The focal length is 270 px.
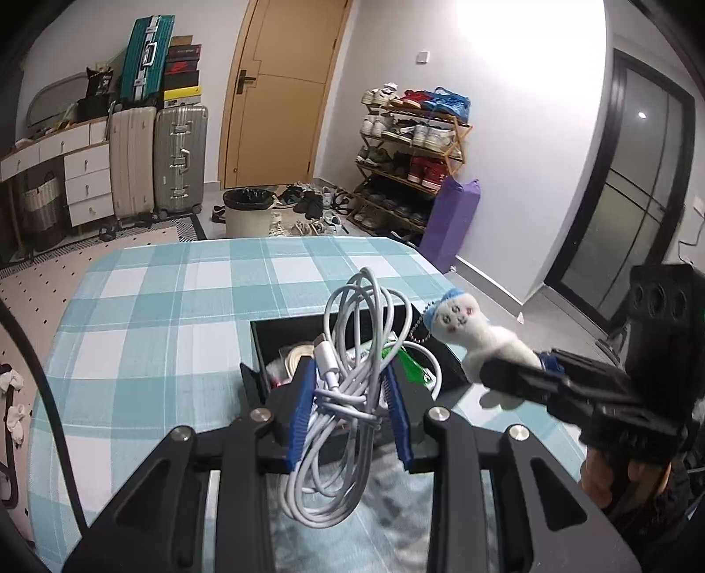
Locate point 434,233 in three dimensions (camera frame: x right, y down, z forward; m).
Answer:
(0.441, -0.314, 1.356)

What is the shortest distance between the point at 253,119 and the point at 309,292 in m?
2.159

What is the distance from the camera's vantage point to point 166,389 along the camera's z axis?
216 mm

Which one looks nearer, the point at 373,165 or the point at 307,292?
the point at 307,292

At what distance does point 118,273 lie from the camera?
32.7 cm

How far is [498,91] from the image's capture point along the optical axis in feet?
3.317

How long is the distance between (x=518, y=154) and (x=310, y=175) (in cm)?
197.8

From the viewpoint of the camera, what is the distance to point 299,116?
80.12 inches

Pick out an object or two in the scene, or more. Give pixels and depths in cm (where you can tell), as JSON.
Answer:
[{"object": "checked bench", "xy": [154, 318], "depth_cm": 28.5}, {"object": "coiled white cable", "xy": [348, 384]}, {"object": "black box", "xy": [265, 348]}]

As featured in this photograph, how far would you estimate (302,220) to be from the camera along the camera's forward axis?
1.738 m

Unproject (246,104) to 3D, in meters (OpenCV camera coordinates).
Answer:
(-0.854, -1.534, 1.691)

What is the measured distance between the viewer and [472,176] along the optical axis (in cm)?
133.8

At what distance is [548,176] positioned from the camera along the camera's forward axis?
3.248 feet

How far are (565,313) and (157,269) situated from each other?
231.2cm

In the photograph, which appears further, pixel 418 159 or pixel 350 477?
pixel 418 159

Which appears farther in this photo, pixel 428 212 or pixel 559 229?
pixel 428 212

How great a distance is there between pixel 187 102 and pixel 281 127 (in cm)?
99.7

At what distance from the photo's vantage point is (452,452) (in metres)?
0.060
